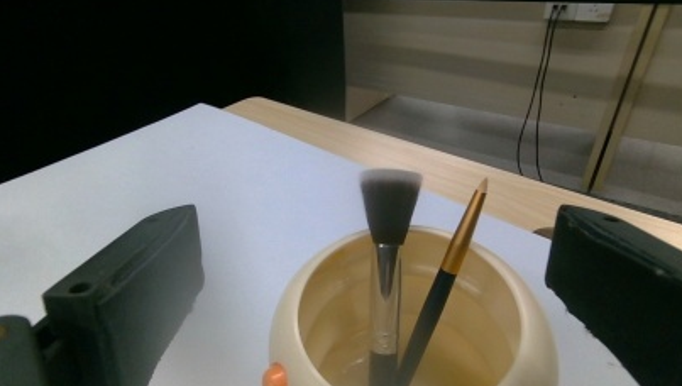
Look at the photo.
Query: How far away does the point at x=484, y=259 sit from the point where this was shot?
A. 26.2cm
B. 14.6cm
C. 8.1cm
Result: B
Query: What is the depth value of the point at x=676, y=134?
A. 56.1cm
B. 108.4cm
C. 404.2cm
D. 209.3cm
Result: B
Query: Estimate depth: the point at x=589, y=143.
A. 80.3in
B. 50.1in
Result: B
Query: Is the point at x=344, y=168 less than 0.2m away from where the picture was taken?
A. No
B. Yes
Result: A
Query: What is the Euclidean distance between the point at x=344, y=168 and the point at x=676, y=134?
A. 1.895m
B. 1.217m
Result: B
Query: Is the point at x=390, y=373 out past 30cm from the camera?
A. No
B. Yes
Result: A
